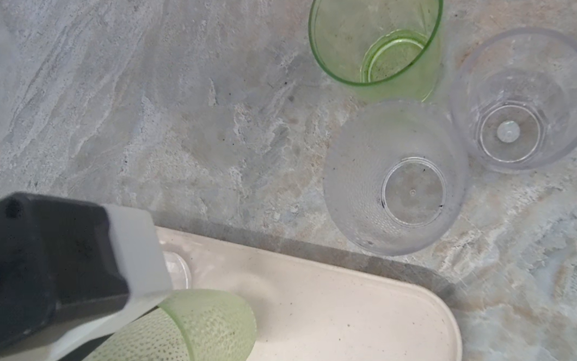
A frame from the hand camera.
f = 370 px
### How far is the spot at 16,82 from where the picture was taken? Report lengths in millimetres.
488 millimetres from the camera.

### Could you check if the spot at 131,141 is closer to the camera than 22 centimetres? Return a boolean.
False

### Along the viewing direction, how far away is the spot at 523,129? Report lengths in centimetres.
Around 21.2 centimetres.

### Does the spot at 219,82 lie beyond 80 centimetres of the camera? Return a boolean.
False

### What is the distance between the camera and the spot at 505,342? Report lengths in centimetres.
Looks like 20.6 centimetres.

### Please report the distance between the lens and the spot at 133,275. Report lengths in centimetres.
Close to 11.5 centimetres.

